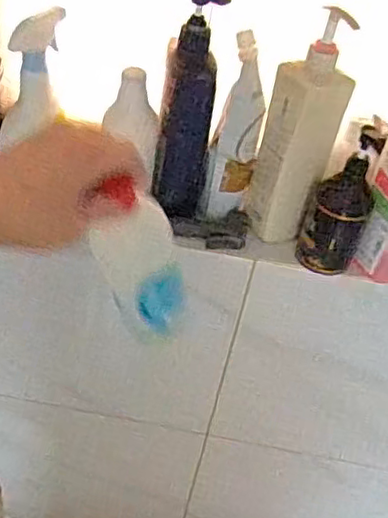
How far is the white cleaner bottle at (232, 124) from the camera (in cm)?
77.0
